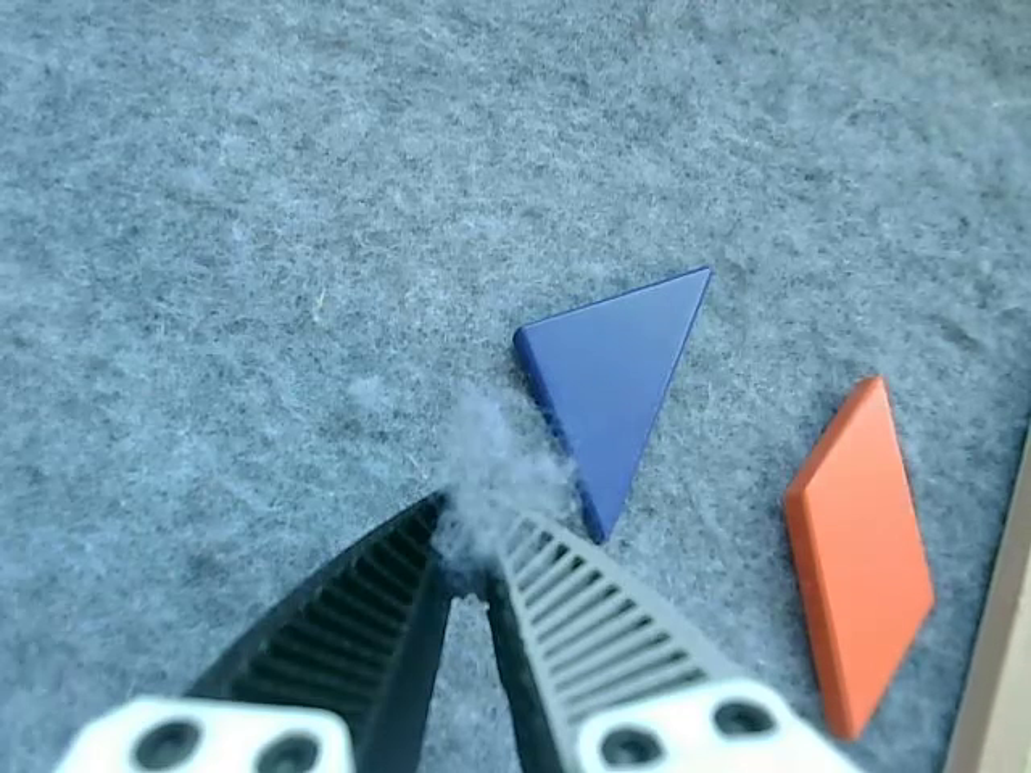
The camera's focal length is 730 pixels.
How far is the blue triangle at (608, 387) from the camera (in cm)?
14.7
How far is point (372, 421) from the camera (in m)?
0.14
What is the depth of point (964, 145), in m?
0.18
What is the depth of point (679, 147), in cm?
17.0
